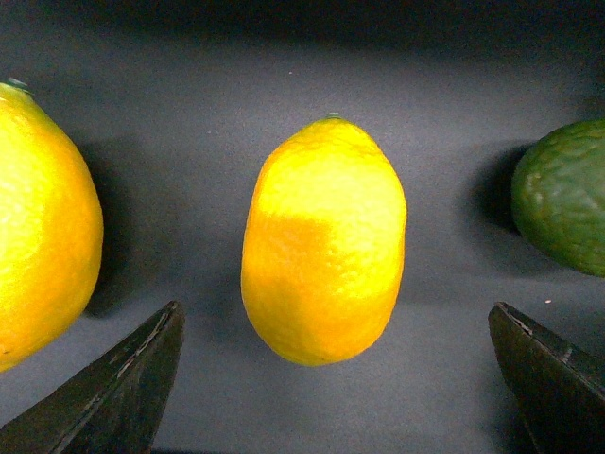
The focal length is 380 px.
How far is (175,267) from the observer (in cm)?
18.2

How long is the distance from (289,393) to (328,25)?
182 mm

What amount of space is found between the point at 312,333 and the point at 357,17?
152 mm

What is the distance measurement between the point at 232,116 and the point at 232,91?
0.041ft

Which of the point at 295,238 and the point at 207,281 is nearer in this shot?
the point at 295,238

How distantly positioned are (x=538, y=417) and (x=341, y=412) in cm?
12.1

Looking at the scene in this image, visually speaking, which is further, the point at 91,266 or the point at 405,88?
the point at 405,88

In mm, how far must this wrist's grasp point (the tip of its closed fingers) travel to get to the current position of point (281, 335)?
24

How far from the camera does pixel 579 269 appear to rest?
5.93 inches

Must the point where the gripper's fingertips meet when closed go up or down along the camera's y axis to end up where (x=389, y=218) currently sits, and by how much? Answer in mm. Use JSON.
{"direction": "up", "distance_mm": 27}

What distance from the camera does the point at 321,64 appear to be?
0.597ft

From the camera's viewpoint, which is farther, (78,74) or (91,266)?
(78,74)

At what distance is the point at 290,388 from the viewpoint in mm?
187

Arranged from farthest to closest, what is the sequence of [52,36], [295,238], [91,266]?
[52,36] > [91,266] > [295,238]

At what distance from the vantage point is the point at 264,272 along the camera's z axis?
0.114m

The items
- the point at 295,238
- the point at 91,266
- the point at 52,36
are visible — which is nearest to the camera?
the point at 295,238

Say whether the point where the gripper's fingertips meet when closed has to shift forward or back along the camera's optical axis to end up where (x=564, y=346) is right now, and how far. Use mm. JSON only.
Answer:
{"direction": "back", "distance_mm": 21}

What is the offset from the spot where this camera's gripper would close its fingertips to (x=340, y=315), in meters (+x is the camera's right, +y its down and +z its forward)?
(0.003, 0.002, 0.010)

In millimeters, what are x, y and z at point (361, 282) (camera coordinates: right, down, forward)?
(17, 15, 109)

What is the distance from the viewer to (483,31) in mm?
181

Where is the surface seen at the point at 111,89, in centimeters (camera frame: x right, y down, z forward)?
(-9.2, -6.8, 17.9)

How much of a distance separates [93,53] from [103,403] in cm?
17.4

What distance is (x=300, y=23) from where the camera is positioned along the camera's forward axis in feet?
0.592

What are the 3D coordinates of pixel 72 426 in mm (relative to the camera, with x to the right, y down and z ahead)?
(-37, 31, 60)

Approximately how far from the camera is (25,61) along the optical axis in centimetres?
17.7

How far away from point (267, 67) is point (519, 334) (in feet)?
0.511

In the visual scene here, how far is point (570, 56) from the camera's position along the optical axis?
0.182m
